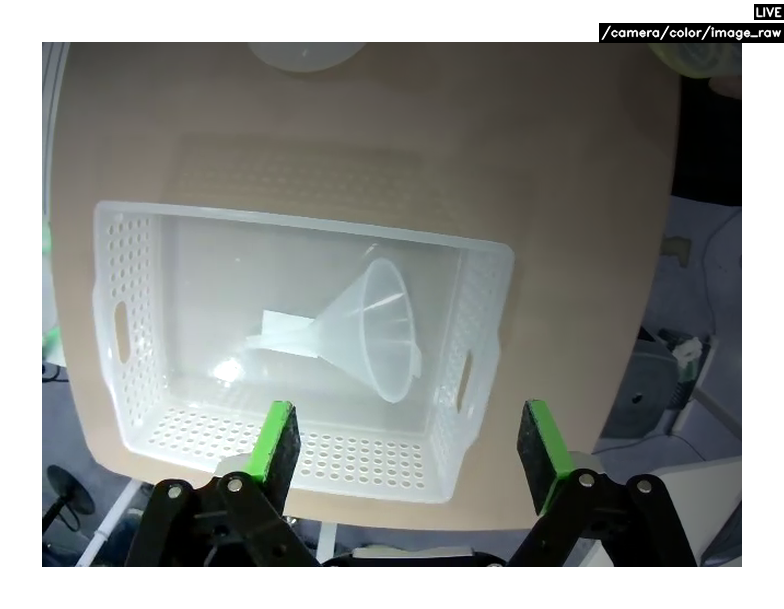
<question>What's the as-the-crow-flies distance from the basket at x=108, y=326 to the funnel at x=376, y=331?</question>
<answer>22 centimetres</answer>
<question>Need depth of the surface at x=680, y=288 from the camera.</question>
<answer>121 centimetres</answer>
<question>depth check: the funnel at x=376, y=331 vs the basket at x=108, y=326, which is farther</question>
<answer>the funnel</answer>
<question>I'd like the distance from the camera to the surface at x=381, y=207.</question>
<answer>30 centimetres</answer>
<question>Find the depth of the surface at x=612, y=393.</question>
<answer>36 centimetres</answer>
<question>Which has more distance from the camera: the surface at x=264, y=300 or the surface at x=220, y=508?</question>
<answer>the surface at x=264, y=300</answer>
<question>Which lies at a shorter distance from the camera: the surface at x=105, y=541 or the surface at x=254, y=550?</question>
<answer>the surface at x=254, y=550</answer>
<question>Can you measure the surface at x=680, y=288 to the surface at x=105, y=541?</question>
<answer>242 centimetres</answer>
